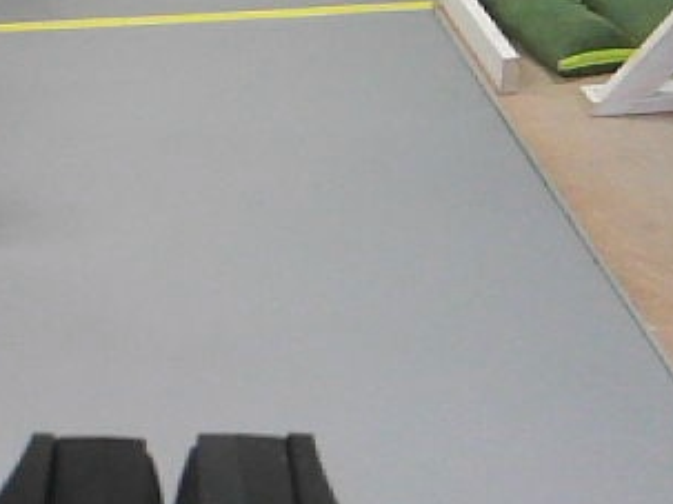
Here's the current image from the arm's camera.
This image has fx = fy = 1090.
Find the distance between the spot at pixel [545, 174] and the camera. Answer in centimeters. The spot at pixel [545, 174] sits about 202.1 centimeters away.
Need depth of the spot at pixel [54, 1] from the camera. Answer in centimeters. Roughly 277.1 centimeters.
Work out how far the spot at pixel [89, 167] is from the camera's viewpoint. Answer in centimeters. Approximately 202.6 centimeters.
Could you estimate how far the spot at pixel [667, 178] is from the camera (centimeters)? It's 200.6 centimeters away.
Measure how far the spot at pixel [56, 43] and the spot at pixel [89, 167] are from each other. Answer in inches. About 25.2 inches, straight-line.
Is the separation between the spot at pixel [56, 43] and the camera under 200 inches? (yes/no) Yes
